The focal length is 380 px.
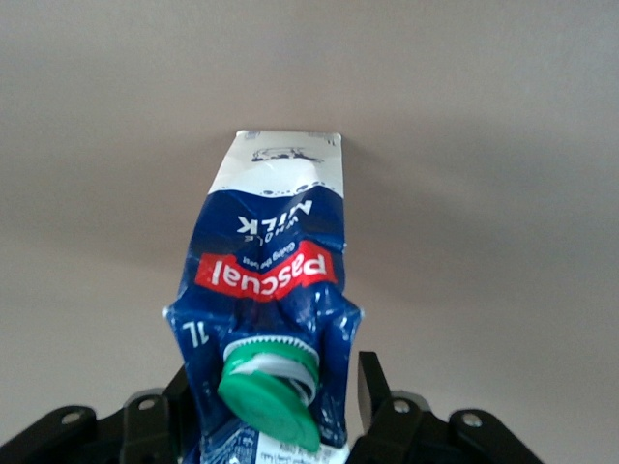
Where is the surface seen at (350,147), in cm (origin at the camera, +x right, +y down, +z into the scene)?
(2.8, -6.3, 27.6)

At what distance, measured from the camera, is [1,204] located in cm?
30.1

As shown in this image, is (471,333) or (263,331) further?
(471,333)

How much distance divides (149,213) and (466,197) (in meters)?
0.253

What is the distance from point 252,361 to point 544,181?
27.6 centimetres

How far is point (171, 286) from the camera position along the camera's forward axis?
1.092 ft

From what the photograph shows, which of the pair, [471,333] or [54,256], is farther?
[471,333]

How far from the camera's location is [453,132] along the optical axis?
0.885 ft

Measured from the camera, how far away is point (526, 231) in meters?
0.303

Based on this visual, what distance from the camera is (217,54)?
0.250 metres

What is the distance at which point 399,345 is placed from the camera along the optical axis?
0.358 m

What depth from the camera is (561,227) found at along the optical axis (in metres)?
0.301

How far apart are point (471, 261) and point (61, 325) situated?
38.2cm

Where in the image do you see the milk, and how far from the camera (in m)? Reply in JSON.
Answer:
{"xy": [272, 261], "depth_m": 0.132}

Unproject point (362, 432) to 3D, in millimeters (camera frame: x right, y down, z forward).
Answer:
(56, 221, 413)

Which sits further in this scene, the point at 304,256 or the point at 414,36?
the point at 414,36

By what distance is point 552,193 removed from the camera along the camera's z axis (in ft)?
0.947
